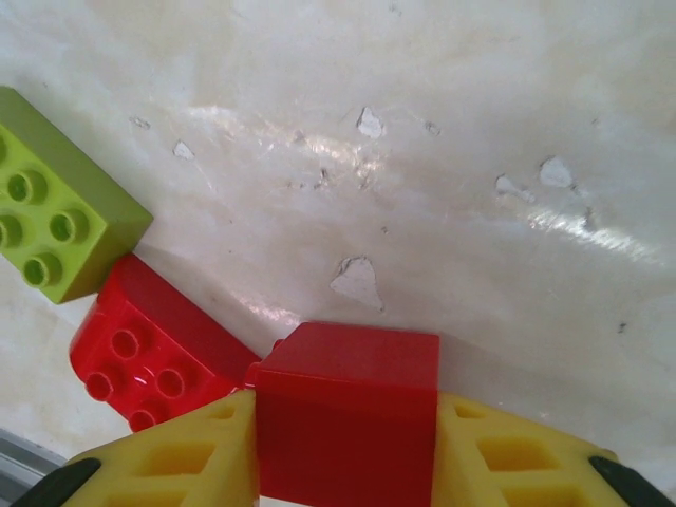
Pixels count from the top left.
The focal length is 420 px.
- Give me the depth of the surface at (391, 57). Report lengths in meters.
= 0.105
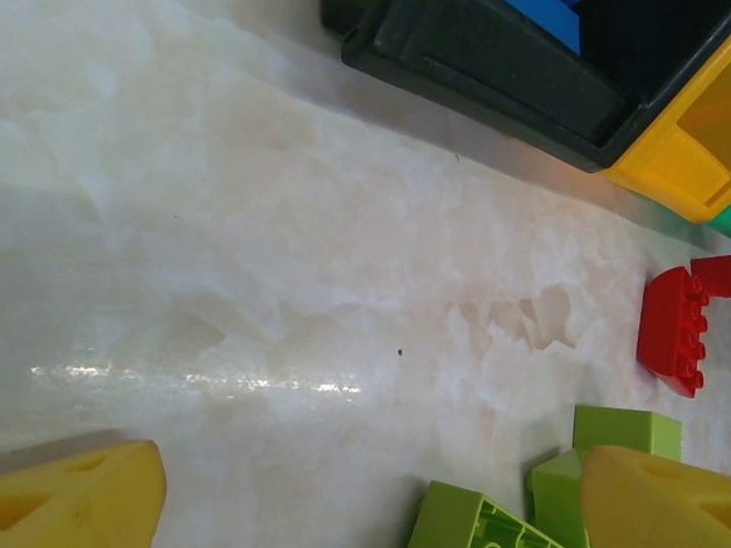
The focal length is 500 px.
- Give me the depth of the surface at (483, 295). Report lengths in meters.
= 0.178
